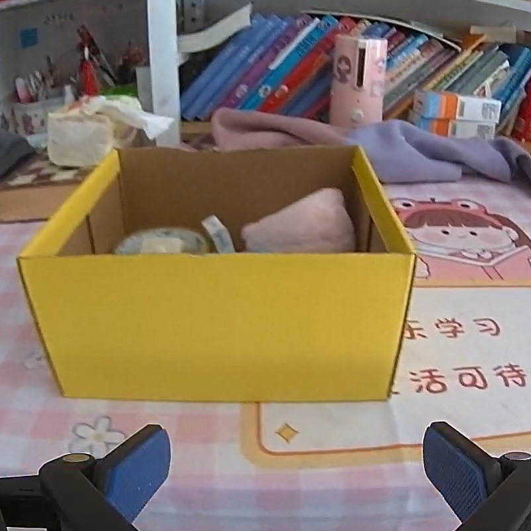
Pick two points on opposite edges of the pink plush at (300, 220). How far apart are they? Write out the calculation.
Actual span: about 8.2 cm
Opposite edges: (259, 220), (351, 220)
Span in the image = 351 - 259 = 92 px
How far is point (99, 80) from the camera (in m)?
0.810
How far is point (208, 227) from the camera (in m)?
0.433
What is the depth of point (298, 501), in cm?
28.6
